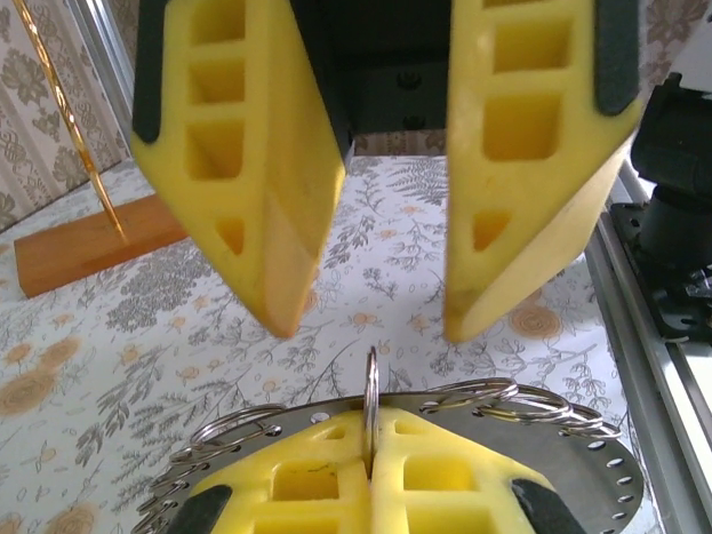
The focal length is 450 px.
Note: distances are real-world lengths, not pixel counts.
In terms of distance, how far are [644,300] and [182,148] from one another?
38.5 centimetres

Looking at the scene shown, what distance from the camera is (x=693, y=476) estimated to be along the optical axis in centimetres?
23.9

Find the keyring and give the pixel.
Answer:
[574, 416]

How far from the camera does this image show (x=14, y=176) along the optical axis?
2.020ft

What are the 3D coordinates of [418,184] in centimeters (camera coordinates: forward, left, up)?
(57.4, -8.1, 10.6)

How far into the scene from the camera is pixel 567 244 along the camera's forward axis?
0.068 m

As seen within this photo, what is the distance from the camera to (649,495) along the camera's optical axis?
23.1cm

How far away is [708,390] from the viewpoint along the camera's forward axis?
0.281 metres

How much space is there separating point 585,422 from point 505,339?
0.799 ft

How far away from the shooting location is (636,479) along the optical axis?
0.115 m

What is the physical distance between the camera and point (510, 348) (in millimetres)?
328

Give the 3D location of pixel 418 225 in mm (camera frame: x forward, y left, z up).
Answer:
(489, -69, 45)

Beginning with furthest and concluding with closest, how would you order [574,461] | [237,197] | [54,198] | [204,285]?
[54,198]
[204,285]
[574,461]
[237,197]

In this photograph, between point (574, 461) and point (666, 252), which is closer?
point (574, 461)

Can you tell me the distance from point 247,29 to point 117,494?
0.289 metres

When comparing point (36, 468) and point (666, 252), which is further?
point (666, 252)

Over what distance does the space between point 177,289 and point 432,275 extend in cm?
24.6

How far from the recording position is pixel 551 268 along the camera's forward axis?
7.0 cm
